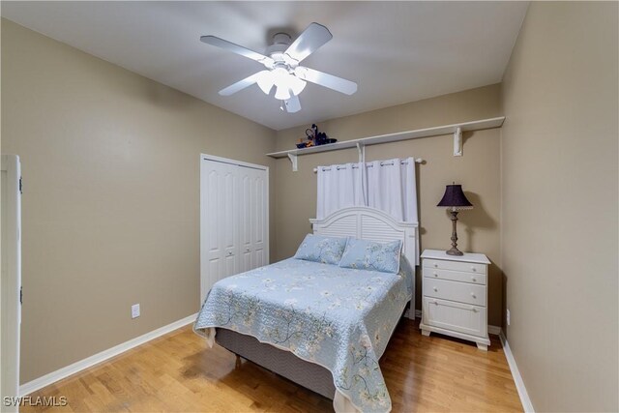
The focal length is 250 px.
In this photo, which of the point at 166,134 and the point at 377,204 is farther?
the point at 377,204

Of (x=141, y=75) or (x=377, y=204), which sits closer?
(x=141, y=75)

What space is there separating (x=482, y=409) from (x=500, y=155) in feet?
7.19

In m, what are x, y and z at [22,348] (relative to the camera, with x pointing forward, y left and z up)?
(1.73, 2.00, -0.99)

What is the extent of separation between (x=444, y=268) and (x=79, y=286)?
318 centimetres

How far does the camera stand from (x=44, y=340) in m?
1.83

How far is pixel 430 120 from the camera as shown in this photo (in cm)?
286

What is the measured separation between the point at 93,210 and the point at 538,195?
321 centimetres

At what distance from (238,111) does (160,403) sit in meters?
3.06

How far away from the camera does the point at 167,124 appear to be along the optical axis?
262 cm

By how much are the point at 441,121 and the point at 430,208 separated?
989 mm

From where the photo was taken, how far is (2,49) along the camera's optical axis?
166cm

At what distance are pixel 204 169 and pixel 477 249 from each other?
10.4 ft

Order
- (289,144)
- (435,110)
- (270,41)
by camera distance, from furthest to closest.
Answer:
1. (289,144)
2. (435,110)
3. (270,41)

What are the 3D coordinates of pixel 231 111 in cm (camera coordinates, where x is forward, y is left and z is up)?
(330, 103, 126)

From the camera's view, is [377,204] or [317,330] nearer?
[317,330]

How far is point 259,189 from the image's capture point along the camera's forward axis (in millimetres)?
3758

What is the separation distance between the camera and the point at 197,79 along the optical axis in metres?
2.49

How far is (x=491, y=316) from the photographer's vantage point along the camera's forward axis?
2535mm

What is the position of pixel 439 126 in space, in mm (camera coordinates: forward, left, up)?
(2770, -1449, 894)

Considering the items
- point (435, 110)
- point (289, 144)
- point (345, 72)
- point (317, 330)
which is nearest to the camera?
point (317, 330)

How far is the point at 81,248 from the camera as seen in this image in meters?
2.03

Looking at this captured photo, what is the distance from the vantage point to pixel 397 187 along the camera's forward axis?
2.95m
